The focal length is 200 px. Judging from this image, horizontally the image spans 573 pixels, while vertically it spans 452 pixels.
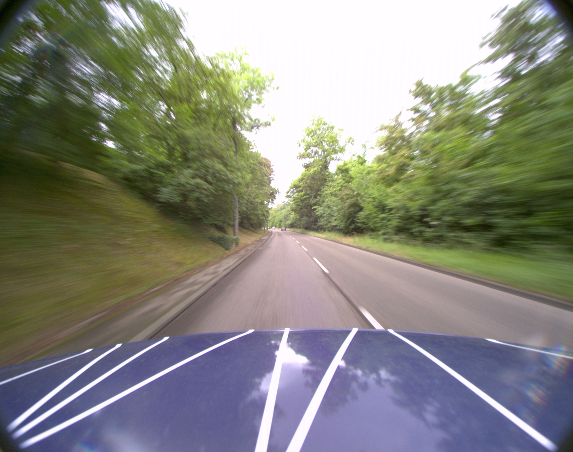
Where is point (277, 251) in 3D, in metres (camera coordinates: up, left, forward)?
(-1.57, 0.68, 13.70)

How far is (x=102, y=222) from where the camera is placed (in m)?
6.44

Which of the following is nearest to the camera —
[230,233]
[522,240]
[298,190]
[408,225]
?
[522,240]

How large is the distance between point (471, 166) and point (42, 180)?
1606 centimetres

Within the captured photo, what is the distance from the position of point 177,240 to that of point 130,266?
3.94 meters

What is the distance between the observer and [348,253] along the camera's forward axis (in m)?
12.1

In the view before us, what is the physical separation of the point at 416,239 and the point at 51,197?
1475cm

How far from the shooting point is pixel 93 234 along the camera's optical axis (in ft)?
18.5

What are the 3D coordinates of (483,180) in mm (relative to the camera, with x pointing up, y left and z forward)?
(1599, -6559, 6743)

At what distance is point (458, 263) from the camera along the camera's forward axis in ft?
20.7

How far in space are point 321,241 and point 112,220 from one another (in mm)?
17345

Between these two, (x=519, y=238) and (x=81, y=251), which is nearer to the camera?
(x=81, y=251)

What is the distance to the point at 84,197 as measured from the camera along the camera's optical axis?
7302 mm

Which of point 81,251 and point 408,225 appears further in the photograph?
point 408,225

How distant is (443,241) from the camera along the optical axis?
26.9ft

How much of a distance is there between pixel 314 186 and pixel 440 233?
28.3 meters

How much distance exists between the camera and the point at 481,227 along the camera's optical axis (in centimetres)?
644

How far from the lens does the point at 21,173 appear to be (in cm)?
595

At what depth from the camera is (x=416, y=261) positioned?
298 inches

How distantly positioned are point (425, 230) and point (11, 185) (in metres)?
14.1

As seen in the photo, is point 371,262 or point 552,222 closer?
point 552,222

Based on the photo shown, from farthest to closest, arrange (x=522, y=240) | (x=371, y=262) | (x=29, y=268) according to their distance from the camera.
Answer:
1. (x=371, y=262)
2. (x=522, y=240)
3. (x=29, y=268)

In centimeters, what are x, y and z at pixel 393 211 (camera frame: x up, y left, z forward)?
(107, -670, 1278)
